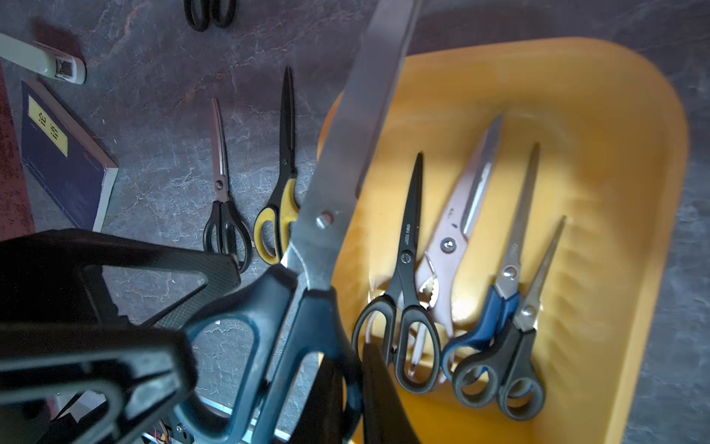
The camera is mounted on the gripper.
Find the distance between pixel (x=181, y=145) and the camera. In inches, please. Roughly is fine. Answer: 11 in
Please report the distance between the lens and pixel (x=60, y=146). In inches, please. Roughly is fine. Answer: 13 in
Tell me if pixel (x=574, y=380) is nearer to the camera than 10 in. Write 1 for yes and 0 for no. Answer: 1
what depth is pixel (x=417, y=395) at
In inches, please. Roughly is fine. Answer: 8 in
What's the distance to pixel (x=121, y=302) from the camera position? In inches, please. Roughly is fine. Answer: 15 in
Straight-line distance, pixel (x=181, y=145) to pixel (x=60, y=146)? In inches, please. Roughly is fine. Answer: 8 in
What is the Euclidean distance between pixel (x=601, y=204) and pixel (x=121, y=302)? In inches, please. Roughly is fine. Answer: 22 in
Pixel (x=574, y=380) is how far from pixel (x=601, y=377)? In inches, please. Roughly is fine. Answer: 1 in
